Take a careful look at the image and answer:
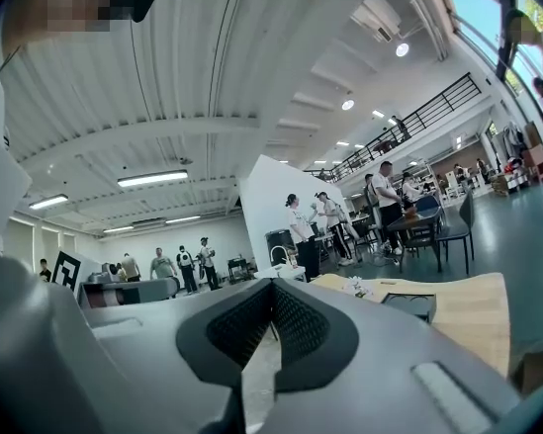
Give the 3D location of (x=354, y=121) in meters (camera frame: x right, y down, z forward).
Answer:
(3.854, -4.423, 5.598)

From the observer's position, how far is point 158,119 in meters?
1.31

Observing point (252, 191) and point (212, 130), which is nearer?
point (212, 130)

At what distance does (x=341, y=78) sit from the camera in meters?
4.10

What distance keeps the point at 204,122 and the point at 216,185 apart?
1921mm

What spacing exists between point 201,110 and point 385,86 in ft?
22.45

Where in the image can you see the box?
(409, 305)

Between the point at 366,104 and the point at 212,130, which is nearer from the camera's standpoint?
the point at 212,130

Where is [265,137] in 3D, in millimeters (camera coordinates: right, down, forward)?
(-89, -1120, 1955)

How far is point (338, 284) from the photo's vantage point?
43.32 inches

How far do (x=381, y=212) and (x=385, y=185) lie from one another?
47.1 cm

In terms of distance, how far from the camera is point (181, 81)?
98.5 cm

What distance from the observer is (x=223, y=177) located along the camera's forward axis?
3.37m

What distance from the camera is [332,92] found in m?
4.83

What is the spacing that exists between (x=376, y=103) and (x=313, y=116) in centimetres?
297.9

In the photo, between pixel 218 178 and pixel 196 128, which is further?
pixel 218 178

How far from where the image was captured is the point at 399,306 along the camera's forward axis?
0.47 metres

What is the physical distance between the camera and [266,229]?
3.45 meters
